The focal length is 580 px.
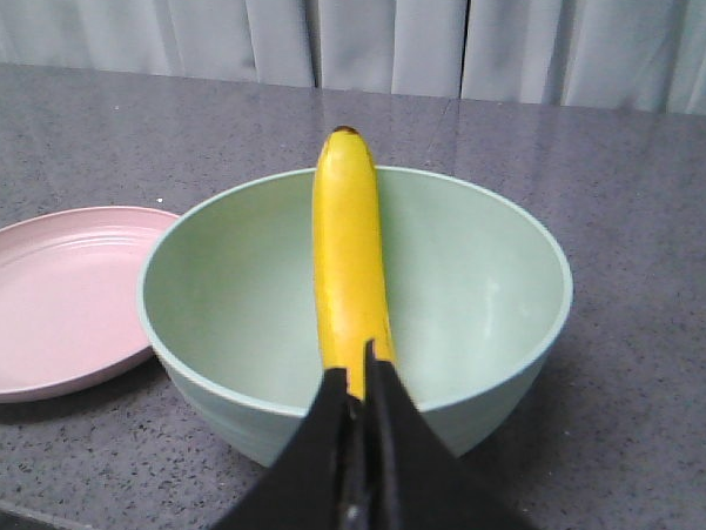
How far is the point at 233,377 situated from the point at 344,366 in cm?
6.5

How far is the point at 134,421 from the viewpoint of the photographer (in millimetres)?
323

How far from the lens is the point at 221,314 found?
1.076 feet

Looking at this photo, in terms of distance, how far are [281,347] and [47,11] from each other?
2.551 feet

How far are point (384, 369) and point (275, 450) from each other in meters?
0.134

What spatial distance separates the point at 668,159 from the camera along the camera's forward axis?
1.959 ft

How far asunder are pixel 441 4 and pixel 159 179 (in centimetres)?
40.0

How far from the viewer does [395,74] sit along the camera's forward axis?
76.9cm

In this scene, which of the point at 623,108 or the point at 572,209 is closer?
the point at 572,209

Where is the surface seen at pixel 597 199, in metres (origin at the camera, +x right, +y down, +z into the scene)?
(0.222, -0.060, 0.530)

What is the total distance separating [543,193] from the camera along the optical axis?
0.540m

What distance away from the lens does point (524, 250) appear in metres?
0.304

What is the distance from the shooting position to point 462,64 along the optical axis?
745mm

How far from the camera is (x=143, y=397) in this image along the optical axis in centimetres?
33.7

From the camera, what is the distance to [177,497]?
0.932 ft

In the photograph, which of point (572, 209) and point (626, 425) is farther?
point (572, 209)

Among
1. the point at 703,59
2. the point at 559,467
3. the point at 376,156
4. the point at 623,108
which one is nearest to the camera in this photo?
the point at 559,467

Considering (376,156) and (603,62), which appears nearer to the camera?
(376,156)

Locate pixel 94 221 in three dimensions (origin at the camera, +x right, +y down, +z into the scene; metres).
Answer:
(-0.205, -0.035, 0.459)

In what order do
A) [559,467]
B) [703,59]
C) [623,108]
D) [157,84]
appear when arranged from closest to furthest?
[559,467] → [703,59] → [623,108] → [157,84]

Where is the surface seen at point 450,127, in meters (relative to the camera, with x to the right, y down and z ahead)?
(0.115, -0.162, 0.681)

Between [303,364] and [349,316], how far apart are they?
0.059 metres

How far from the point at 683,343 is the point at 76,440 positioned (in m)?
0.362
